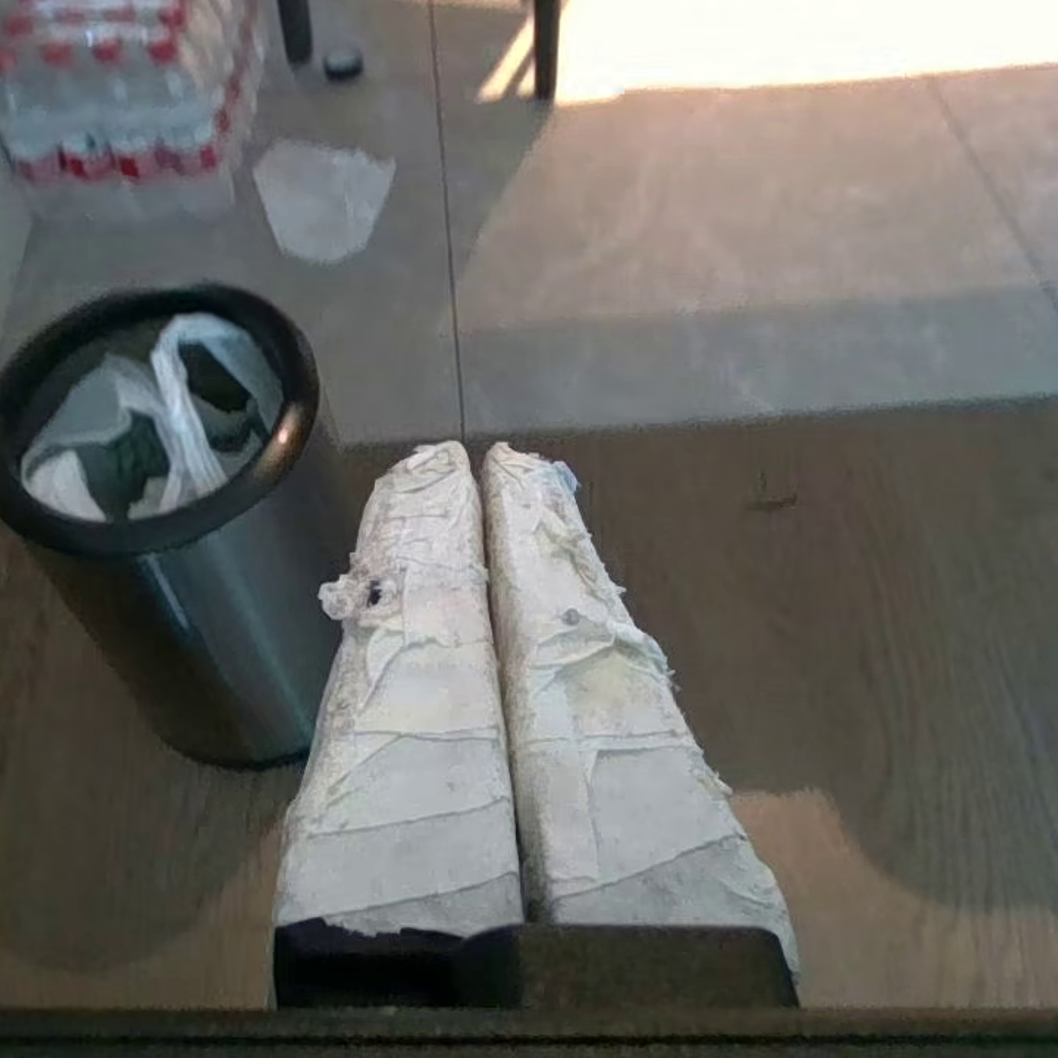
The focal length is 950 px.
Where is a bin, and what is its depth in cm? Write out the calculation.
Pixel: (190, 582)
Opposite edges: (40, 564), (339, 495)
Apparent span = sqrt((339 - 40)^2 + (564 - 495)^2) = 307 px
Real span ≈ 18.1 cm
Distance from the camera = focal length * real span / apparent span = 950 * 18.1 / 307 = 56.0 cm
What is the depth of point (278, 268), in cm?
110.8
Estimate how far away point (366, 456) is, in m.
0.939
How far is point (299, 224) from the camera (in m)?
1.146
